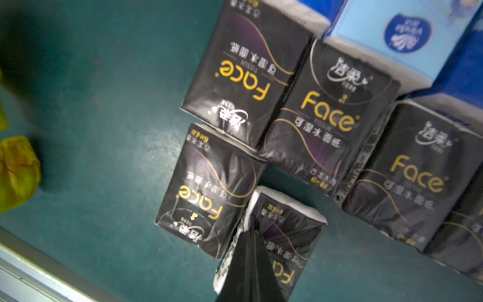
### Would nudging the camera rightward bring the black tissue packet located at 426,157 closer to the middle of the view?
yes

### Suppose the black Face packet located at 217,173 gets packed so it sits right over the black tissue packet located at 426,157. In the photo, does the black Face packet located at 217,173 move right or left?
right

